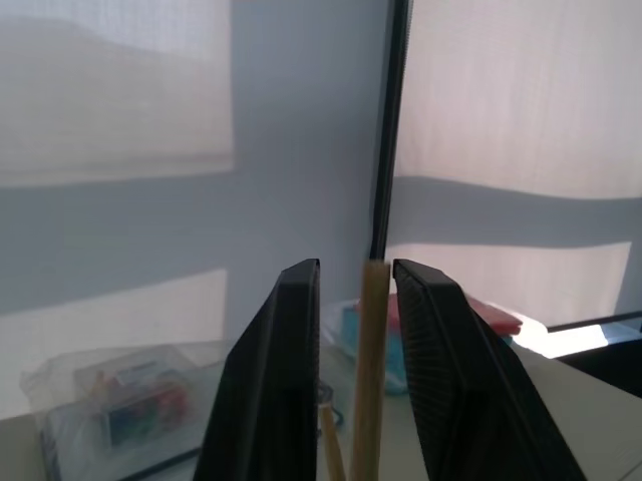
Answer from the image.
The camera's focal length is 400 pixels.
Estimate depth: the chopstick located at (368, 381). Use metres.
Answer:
Around 0.100 m.
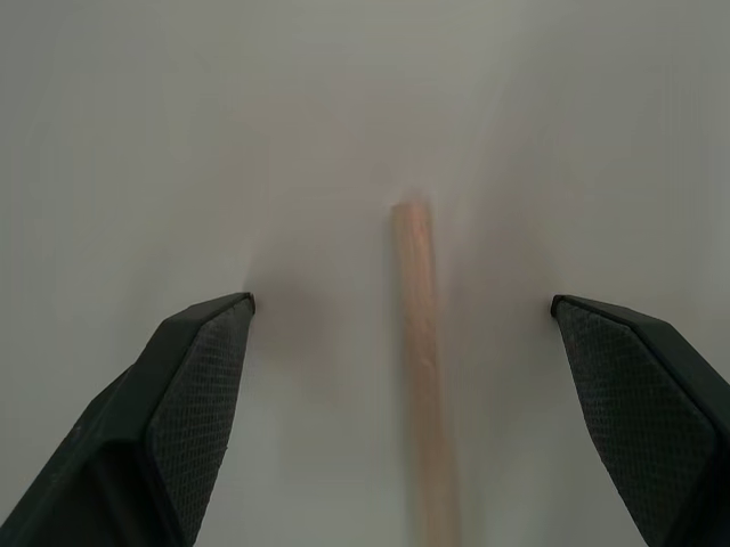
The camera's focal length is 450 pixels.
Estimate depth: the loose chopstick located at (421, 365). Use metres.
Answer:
Around 0.116 m.
